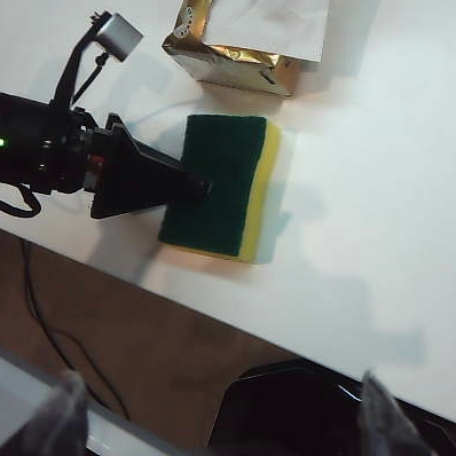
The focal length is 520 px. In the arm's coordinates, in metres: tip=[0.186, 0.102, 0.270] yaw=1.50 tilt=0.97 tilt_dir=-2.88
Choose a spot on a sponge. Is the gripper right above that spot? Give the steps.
Sponge: at (230, 151)
Where the gripper would land: (442, 378)
Error right in the picture ≈ -0.132 m
Error up in the picture ≈ 0.151 m
Picture right, in the arm's axes = (cos(yaw), sin(yaw)) = (cos(1.50), sin(1.50)) = (0.071, 0.997)
Picture up, in the arm's axes = (-sin(yaw), cos(yaw)) = (-0.997, 0.071)
Move = error right × picture right + error up × picture up = -0.132 × (0.071, 0.997) + 0.151 × (-0.997, 0.071) = (-0.160, -0.121) m
New position = tip + move = (0.186, 0.102) + (-0.160, -0.121) = (0.026, -0.019) m
Distance to move = √((-0.160)² + (-0.121)²) = 0.201 m
Lined up (within 0.02 m)? 0.201 ≥ 0.02, so no
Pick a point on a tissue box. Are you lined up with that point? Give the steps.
Tissue box: at (223, 65)
Where the gripper would land: (442, 378)
Error right in the picture ≈ -0.131 m
Error up in the picture ≈ 0.214 m
Picture right, in the arm's axes = (cos(yaw), sin(yaw)) = (cos(1.50), sin(1.50)) = (0.071, 0.997)
Picture up, in the arm's axes = (-sin(yaw), cos(yaw)) = (-0.997, 0.071)
Move = error right × picture right + error up × picture up = -0.131 × (0.071, 0.997) + 0.214 × (-0.997, 0.071) = (-0.223, -0.115) m
New position = tip + move = (0.186, 0.102) + (-0.223, -0.115) = (-0.037, -0.013) m
Distance to move = √((-0.223)² + (-0.115)²) = 0.251 m
Lined up (within 0.02 m)? 0.251 ≥ 0.02, so no
